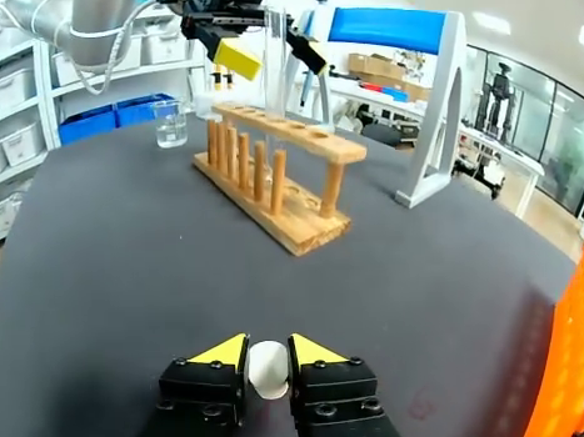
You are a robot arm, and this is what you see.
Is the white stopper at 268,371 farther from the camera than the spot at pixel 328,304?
No

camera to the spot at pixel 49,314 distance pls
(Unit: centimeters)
13.0 centimeters

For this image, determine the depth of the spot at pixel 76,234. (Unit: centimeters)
21.3 centimeters

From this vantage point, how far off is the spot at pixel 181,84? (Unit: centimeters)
200.8 centimeters

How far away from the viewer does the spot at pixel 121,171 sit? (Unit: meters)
0.346 meters

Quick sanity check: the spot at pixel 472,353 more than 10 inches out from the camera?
No

